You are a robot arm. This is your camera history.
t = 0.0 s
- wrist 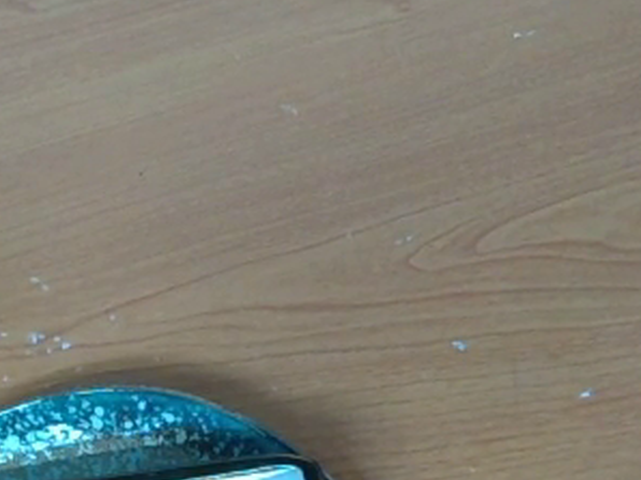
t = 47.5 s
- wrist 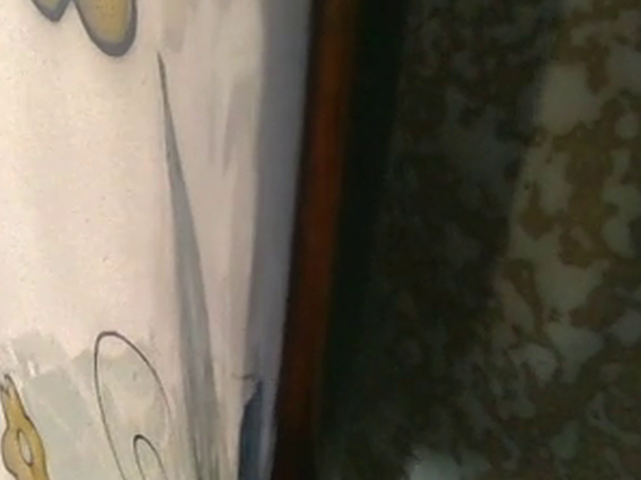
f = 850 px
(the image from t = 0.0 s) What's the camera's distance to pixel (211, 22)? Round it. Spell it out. forty centimetres
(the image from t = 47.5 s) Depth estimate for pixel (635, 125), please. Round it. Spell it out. seven centimetres
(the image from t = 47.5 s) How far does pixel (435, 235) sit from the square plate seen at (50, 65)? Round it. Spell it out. six centimetres
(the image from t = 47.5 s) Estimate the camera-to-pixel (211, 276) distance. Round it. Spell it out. nine centimetres
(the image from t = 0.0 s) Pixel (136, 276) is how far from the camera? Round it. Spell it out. thirty-six centimetres
